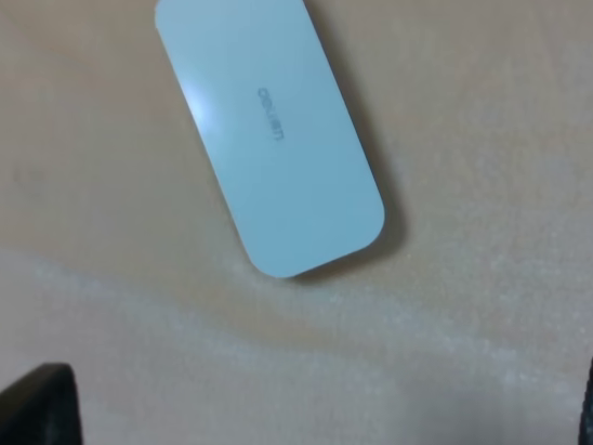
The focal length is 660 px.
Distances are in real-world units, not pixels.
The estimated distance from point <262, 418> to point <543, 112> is 18.9 cm.
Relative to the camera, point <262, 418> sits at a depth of 28.9 cm.
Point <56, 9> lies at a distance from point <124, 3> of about 3.0 cm.
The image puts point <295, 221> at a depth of 26.8 cm.
